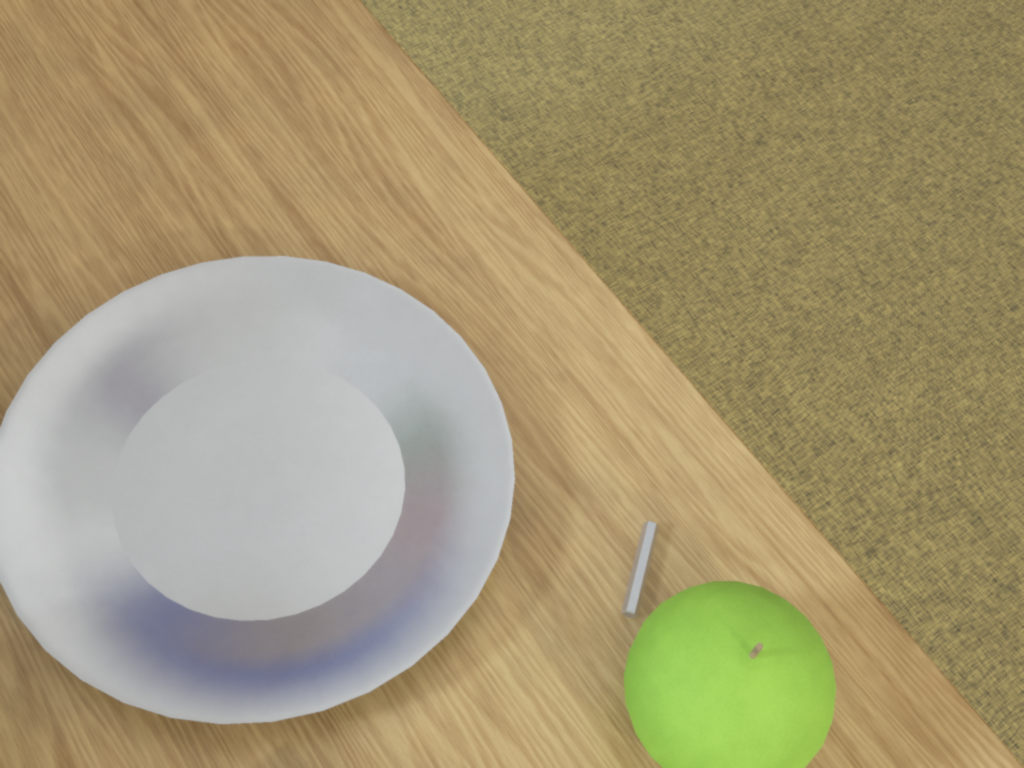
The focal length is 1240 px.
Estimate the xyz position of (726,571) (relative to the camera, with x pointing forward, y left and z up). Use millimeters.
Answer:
(535, -93, -81)

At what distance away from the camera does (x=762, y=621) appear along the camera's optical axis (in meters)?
0.449

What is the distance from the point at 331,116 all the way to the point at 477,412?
20.1 cm

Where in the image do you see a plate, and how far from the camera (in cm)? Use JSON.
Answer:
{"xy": [251, 489], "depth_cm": 53.2}

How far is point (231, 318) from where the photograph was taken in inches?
22.31

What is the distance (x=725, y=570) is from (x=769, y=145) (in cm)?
106.5

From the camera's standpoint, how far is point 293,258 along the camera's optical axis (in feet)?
1.887

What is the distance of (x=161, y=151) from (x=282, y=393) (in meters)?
0.159

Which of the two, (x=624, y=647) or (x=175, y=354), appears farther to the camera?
(x=175, y=354)

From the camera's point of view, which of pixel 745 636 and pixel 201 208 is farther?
pixel 201 208

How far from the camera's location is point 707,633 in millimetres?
446

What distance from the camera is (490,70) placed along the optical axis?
1.534 meters

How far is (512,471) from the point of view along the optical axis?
1.733ft

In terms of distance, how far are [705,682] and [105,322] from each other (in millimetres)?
305

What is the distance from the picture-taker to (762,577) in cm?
53.5

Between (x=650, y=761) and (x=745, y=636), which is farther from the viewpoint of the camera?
(x=650, y=761)

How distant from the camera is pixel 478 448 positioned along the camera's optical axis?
0.537 m

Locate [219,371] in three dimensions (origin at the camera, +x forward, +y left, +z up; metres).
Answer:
(0.560, 0.133, 0.006)
